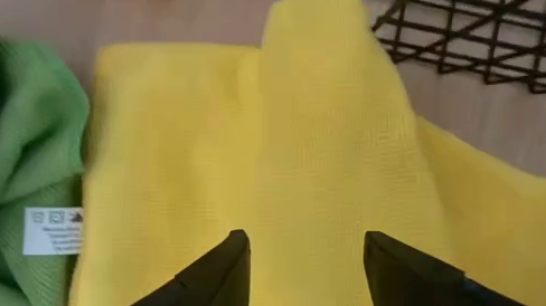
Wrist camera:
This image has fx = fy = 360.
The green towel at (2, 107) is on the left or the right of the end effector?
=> For the green towel at (2, 107), it's left.
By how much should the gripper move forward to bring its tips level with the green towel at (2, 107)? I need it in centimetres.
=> About 4.6 centimetres, forward only.
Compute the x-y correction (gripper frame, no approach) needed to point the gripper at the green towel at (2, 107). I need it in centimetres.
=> Go 11.7 centimetres to the left and 3.8 centimetres up.
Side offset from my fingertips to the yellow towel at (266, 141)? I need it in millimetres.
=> Around 14 millimetres to the left.
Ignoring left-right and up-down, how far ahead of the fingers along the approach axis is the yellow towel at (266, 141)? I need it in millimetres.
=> Approximately 48 millimetres.
